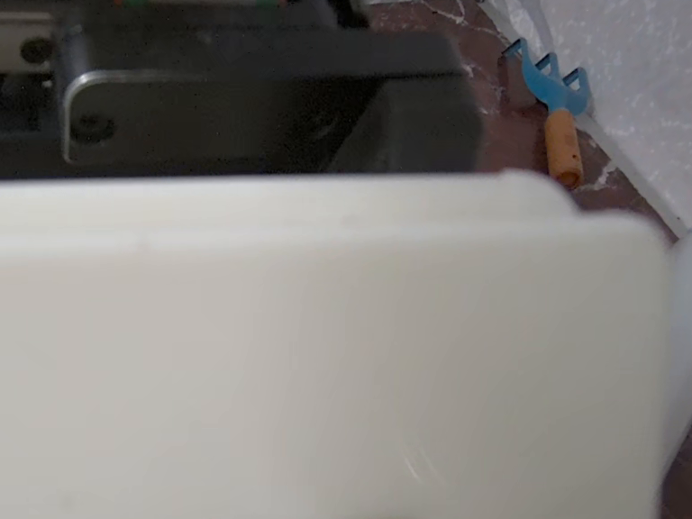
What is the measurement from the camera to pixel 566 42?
0.726 m

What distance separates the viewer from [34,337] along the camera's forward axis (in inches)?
1.56

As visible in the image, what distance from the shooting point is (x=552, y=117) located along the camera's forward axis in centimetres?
61.0

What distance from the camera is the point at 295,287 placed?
4.8cm

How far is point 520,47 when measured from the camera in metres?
0.693

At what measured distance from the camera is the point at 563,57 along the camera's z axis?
0.729 metres

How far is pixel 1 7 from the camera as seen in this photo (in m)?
0.082
